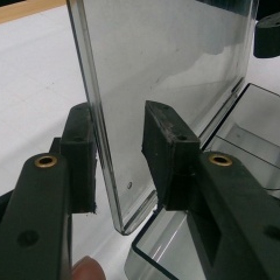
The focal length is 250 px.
Depth-wise, of the spot at pixel (203, 180) and the spot at pixel (121, 239), the nearer is the spot at pixel (203, 180).
Depth-wise, of the spot at pixel (48, 204) and the spot at pixel (108, 243), the nearer is the spot at pixel (48, 204).
Depth-wise, of the spot at pixel (29, 200) and the spot at pixel (263, 153), the nearer is the spot at pixel (29, 200).
From the spot at pixel (108, 243) to the spot at pixel (29, 200) it is 0.108 meters.
From the lens, the spot at pixel (32, 194) is about 0.062 meters away.
Measured point to point, the spot at pixel (121, 239) and the spot at pixel (32, 194) are 0.110 meters apart.
